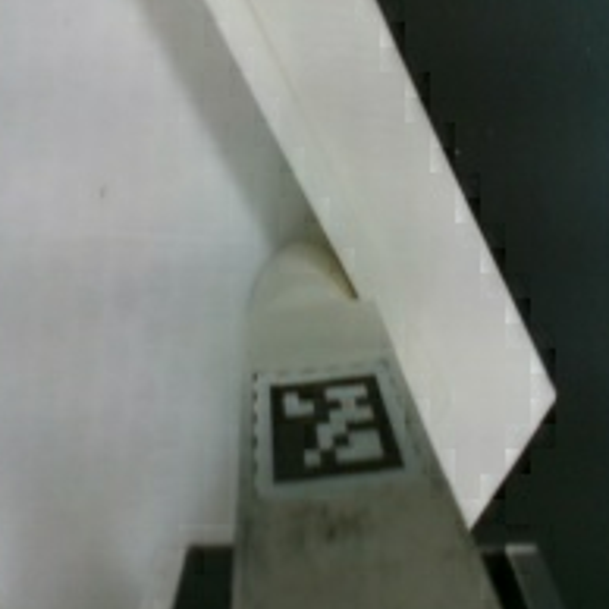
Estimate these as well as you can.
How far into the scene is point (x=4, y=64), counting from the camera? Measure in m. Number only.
0.132

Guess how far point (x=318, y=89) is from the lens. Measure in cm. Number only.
11.0

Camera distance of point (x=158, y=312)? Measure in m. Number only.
0.145

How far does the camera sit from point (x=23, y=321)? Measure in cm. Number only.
14.3

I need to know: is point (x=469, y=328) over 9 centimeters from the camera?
yes

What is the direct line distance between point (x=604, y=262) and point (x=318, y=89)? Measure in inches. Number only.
4.0

